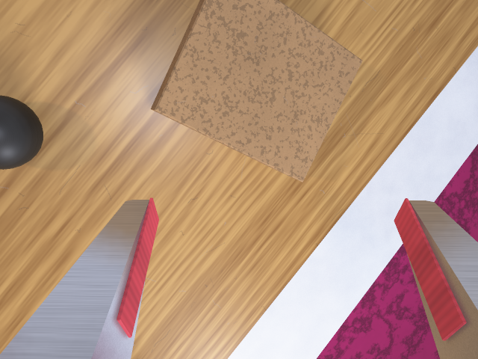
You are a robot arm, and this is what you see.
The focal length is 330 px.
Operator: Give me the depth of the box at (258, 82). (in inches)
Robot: Looks like 6.8 in.
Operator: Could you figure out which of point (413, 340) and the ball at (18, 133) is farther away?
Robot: It's point (413, 340).
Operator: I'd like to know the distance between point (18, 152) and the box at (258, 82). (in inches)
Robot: Somewhere around 4.8 in.
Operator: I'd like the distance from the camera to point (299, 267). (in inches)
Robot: Somewhere near 10.1 in.
